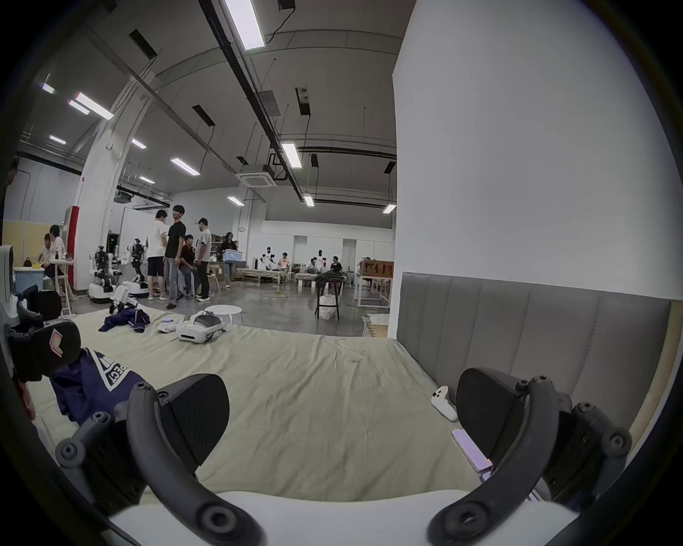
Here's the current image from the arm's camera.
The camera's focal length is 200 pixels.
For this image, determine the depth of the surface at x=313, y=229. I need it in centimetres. 731.4 cm
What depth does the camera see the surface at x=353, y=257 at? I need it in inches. 284.4 in
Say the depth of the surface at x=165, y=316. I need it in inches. 37.1 in
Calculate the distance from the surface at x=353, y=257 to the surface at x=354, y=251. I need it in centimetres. 20.6 cm
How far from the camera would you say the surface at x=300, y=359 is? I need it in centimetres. 74.5 cm
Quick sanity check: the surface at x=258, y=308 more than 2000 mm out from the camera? yes
